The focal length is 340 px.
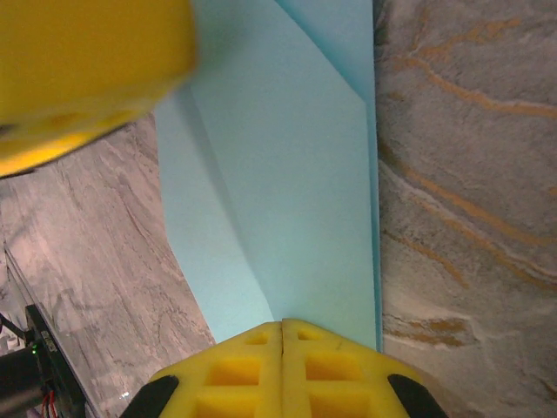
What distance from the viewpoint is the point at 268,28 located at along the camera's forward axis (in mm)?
81

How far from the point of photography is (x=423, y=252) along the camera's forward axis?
0.066 metres

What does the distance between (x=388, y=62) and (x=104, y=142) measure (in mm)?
160

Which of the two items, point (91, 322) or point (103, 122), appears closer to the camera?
point (103, 122)

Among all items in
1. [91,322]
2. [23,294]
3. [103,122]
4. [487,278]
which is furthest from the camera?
[23,294]

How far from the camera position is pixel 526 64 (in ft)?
0.167

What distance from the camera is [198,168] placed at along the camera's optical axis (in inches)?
4.54

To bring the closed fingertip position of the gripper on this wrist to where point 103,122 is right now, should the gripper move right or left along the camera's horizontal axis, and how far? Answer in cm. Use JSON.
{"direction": "left", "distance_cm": 4.3}

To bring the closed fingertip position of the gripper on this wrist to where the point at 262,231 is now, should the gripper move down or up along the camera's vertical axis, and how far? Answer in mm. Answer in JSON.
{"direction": "up", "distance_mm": 29}

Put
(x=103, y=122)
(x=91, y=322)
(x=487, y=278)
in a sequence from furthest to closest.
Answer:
(x=91, y=322) → (x=103, y=122) → (x=487, y=278)

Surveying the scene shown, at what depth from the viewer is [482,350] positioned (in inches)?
2.40

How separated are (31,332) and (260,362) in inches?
18.51

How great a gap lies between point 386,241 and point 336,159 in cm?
2.1

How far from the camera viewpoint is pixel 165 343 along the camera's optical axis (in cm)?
15.9

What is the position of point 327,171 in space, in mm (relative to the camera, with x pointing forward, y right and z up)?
(77, 11, 8)

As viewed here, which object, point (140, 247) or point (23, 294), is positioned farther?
point (23, 294)

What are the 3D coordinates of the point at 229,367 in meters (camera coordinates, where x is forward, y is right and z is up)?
(0.071, -0.011, -0.033)

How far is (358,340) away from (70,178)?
23.1 cm

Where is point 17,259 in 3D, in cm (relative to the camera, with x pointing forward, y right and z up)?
(48.5, -37.7, -7.3)

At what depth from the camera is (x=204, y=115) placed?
107 millimetres

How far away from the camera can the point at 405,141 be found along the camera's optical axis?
6.6 cm

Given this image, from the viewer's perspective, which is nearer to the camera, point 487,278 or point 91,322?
point 487,278

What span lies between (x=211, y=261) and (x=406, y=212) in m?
0.073

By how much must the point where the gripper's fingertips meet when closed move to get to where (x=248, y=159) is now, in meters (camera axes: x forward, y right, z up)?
(0.002, -0.010, 0.049)

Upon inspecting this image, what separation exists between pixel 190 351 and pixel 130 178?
83mm

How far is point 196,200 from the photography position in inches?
4.72

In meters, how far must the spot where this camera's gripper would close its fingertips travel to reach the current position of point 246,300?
0.019
